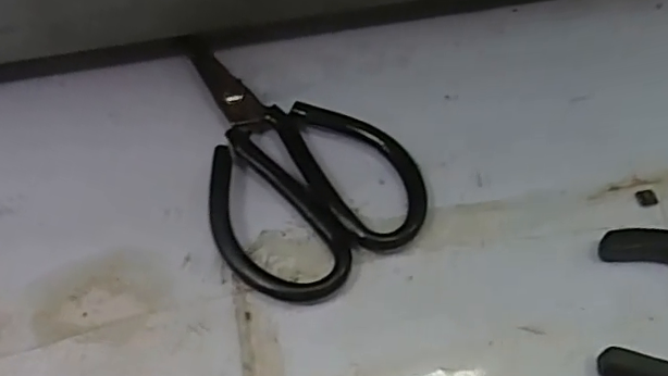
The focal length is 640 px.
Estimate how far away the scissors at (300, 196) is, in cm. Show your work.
Edges: (188, 42), (416, 233)
Real span parallel to the image plane ≈ 15.1 cm
Span in the image = sqrt((416 - 188)^2 + (233 - 42)^2) = 297 px
Depth = focal length * real span / span in the image = 640 * 15.1 / 297 = 32.5 cm
